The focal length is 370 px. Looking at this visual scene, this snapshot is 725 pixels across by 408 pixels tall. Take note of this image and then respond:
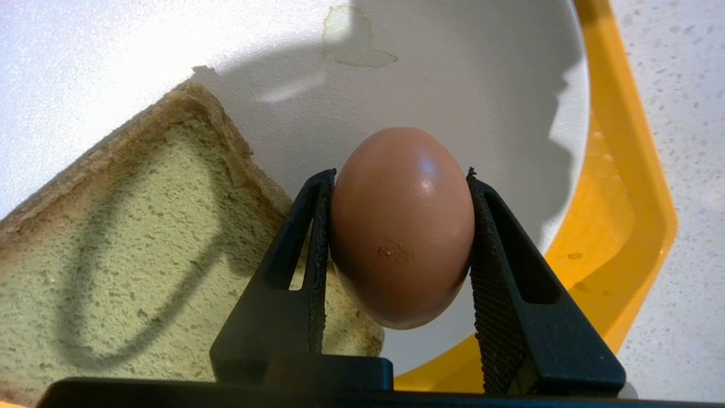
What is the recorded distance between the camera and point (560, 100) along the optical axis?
0.120 metres

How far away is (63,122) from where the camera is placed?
94 millimetres

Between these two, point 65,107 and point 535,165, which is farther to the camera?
point 535,165

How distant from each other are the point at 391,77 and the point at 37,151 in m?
0.099

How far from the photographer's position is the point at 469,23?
0.104 meters

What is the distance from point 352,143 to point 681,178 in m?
0.174

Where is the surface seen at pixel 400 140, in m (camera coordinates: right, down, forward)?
(0.010, -0.018, 0.099)

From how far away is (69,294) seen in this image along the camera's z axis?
104 mm

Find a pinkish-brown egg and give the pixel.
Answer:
(402, 227)

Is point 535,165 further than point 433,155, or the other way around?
point 535,165

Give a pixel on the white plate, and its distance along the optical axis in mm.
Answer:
[452,73], 113 mm

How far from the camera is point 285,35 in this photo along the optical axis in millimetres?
99

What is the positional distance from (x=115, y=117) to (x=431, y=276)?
93mm

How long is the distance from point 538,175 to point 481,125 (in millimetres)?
33

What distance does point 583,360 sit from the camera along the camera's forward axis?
0.217 feet

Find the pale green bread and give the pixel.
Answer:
[141,227]

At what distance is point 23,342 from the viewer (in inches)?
4.08

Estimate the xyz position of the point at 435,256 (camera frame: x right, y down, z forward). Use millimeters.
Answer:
(18, 13, 92)

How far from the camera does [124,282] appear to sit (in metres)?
0.108
